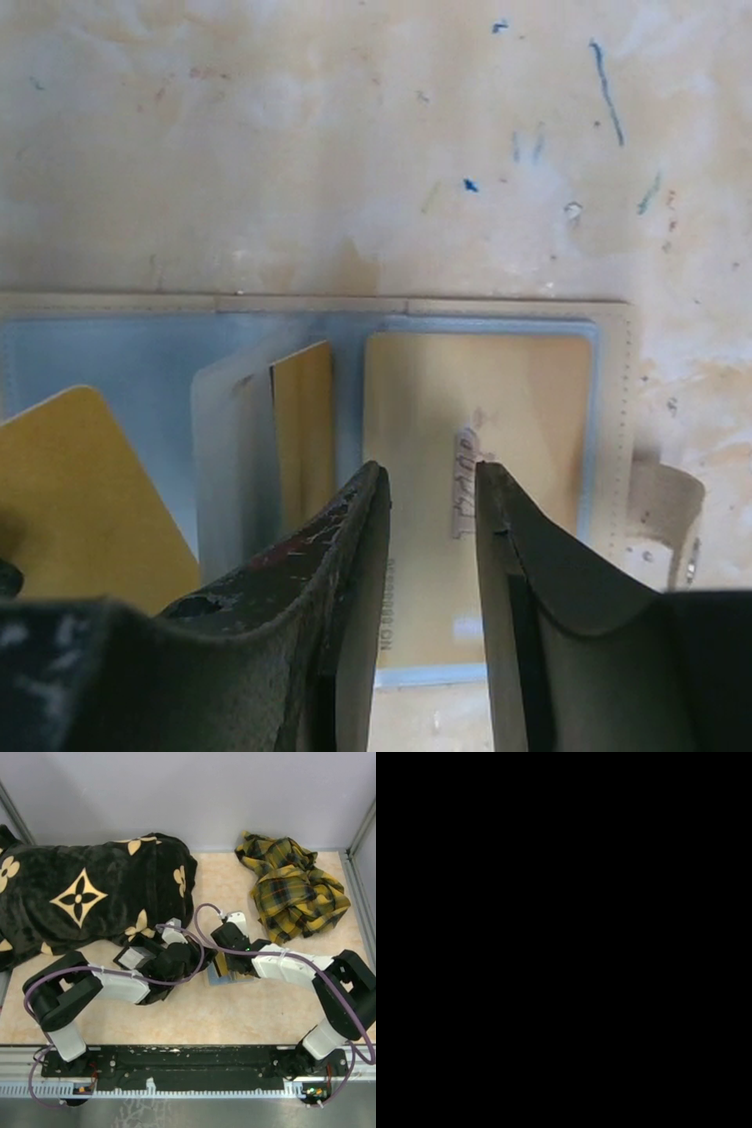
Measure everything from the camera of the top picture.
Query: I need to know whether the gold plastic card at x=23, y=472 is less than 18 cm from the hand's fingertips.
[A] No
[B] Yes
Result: B
